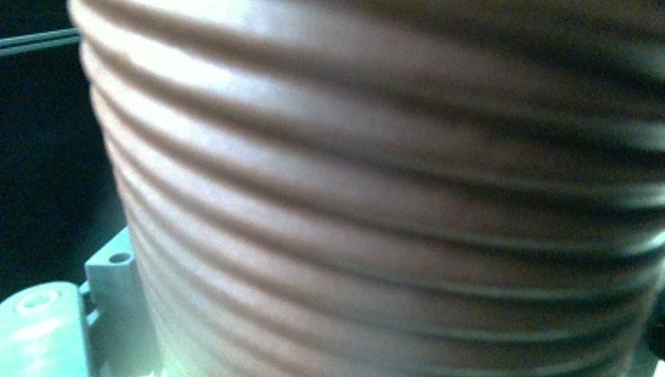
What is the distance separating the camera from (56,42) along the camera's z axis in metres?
1.005

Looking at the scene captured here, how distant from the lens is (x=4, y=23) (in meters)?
0.929

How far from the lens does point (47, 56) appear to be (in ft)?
3.277

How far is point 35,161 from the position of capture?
1000 millimetres
